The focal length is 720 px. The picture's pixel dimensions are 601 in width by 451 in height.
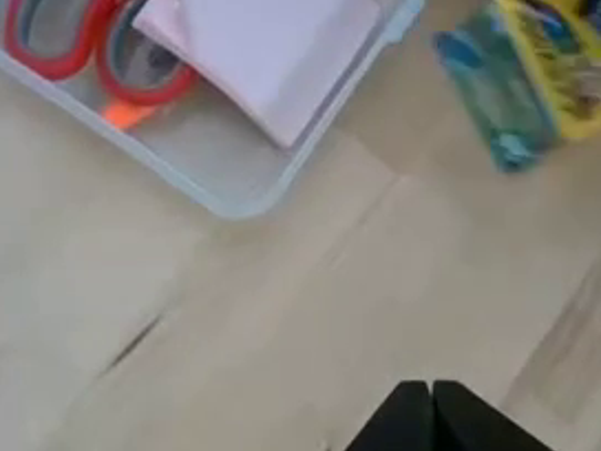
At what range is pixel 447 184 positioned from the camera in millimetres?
322

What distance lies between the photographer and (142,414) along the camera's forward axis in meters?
0.283

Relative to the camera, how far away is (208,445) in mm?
284

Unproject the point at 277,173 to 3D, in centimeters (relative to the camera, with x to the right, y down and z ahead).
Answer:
(-0.9, -2.1, 30.9)

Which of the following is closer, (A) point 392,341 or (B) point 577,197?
(A) point 392,341

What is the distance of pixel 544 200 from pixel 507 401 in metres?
0.095

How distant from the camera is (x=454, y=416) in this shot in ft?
0.283

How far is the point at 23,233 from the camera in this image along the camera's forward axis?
0.292 meters

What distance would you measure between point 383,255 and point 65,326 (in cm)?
13.3

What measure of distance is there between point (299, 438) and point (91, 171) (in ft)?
0.453

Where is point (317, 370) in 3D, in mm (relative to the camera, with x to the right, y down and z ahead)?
(7, 61, 296)

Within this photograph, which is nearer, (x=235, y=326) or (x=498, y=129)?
(x=235, y=326)

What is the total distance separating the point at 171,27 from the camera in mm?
272

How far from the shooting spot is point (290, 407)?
0.957ft

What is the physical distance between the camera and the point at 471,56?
1.089ft

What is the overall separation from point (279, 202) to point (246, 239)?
22 mm

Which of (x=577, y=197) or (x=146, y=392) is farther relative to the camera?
(x=577, y=197)

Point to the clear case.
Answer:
(175, 144)
